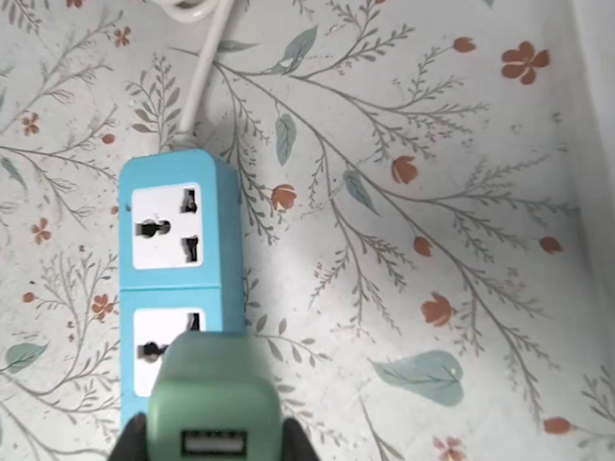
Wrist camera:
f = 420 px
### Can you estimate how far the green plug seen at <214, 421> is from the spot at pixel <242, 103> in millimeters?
159

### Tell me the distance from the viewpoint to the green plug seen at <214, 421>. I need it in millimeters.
79

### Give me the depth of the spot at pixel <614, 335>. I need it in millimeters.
176

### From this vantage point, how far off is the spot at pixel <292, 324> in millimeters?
198

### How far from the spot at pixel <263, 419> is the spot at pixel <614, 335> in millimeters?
146

